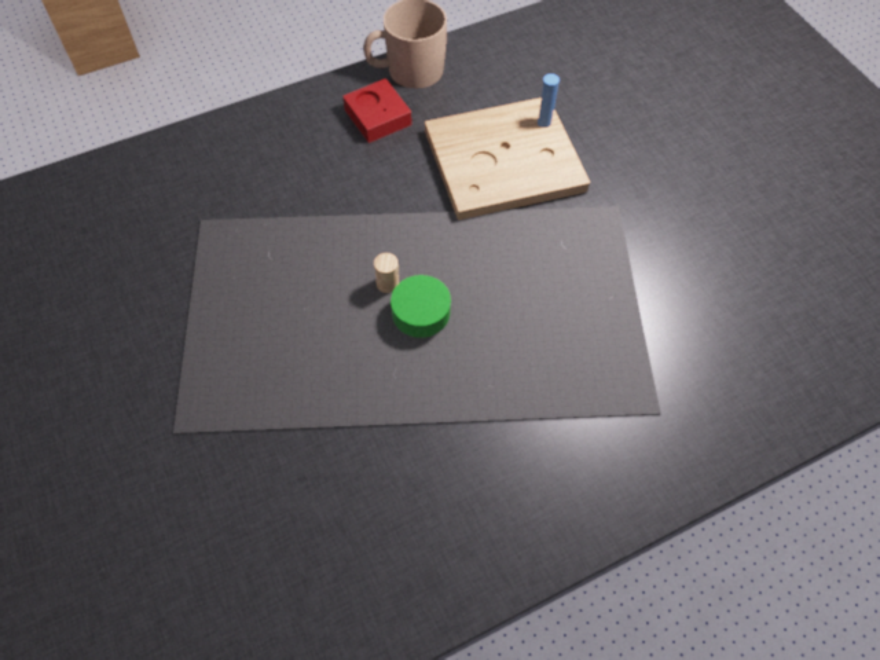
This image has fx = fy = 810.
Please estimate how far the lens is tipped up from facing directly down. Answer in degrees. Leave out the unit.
30

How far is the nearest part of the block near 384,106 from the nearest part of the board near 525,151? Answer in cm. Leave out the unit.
2.0

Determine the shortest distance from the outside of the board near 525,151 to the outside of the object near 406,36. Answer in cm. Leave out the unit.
7.1

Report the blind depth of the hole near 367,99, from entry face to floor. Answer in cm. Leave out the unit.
0.6

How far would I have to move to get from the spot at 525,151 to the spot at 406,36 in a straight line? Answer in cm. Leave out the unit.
23.2

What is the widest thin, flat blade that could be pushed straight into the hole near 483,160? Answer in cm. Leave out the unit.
3.1

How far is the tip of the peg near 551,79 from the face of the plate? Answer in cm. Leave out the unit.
6.6

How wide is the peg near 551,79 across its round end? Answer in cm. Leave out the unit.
1.7

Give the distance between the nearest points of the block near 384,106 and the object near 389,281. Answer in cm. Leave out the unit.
19.0

